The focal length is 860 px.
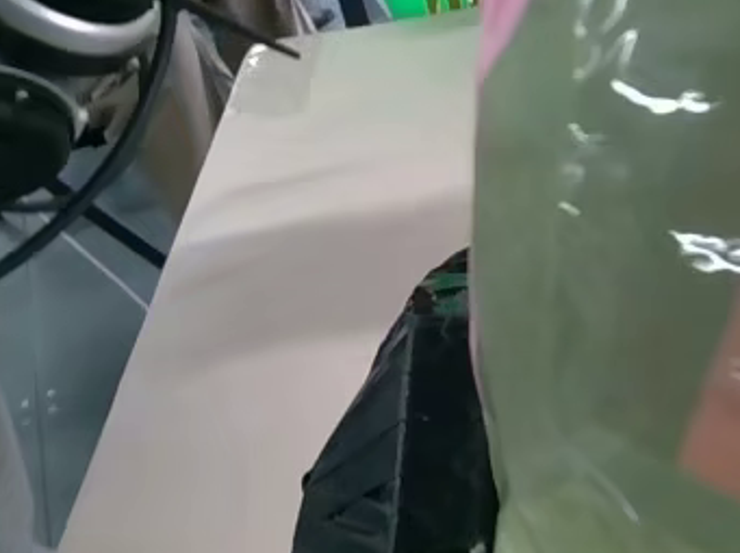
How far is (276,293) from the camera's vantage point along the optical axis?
34.4 cm

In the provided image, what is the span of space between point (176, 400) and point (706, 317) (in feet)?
0.914

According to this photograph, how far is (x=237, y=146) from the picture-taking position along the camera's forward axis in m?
0.440

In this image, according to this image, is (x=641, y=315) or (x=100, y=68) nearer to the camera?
(x=641, y=315)

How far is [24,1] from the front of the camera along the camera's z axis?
0.830ft

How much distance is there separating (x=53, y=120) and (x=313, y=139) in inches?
6.42

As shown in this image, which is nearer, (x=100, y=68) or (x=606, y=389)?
(x=606, y=389)

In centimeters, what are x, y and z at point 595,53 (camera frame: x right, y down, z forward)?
(1.4, -1.4, 5.2)

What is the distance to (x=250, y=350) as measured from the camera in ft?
1.057

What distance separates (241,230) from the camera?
382mm

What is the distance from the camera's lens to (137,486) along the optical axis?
289mm

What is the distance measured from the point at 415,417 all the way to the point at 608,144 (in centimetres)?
2.8

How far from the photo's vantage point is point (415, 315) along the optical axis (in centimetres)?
8.1

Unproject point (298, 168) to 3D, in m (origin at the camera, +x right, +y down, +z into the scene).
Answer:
(-0.034, -0.052, 0.410)

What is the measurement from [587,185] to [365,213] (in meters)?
0.316

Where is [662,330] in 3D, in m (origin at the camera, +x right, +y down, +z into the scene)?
(0.019, 0.003, 0.053)

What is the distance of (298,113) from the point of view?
0.451 m

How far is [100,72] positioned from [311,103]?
0.615 ft

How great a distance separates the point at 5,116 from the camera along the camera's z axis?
0.271m

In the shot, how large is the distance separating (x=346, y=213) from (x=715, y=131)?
0.325m
